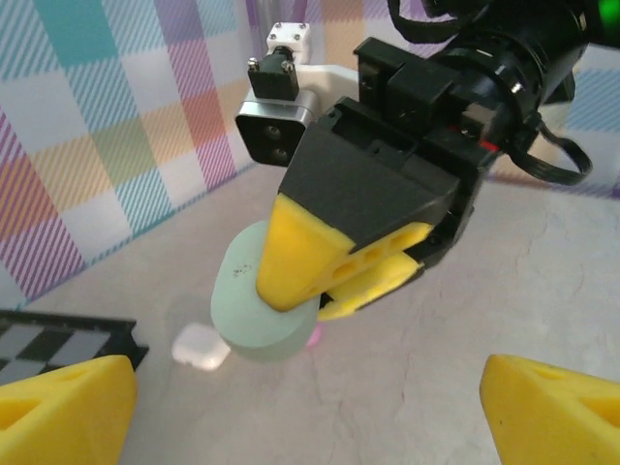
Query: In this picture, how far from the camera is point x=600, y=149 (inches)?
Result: 23.4
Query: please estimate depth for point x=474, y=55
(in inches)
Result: 6.4
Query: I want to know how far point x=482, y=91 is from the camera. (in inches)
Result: 6.2
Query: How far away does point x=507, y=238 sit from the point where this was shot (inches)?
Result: 19.7
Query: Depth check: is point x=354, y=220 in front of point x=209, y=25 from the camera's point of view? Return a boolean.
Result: true
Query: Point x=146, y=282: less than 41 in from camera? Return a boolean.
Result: true
